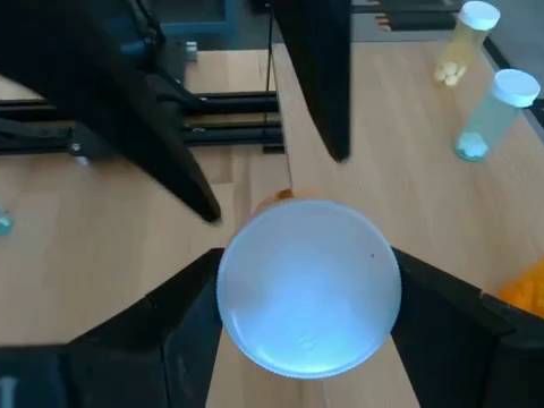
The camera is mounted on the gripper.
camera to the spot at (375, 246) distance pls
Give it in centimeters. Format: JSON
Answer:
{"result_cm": 9.0}
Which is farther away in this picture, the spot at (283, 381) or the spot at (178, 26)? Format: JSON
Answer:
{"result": "spot at (178, 26)"}
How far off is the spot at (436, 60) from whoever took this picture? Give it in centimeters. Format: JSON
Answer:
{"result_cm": 32.2}
